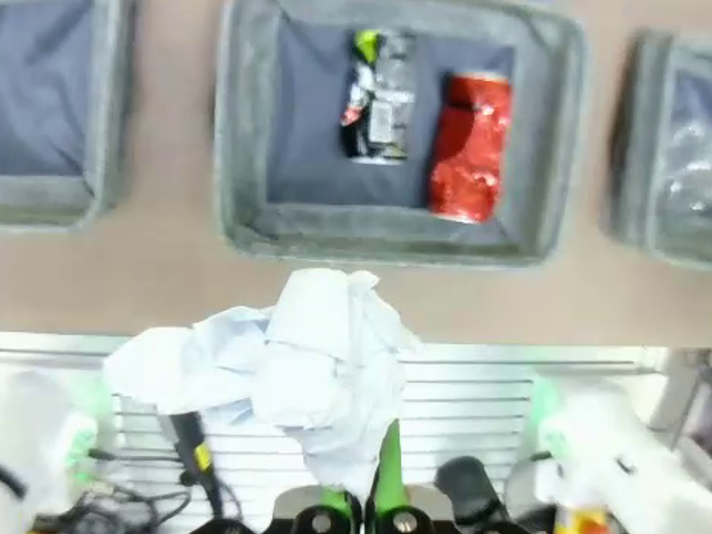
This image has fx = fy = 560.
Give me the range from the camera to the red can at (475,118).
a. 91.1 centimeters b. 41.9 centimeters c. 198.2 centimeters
b
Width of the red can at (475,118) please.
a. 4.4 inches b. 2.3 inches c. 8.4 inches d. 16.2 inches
b
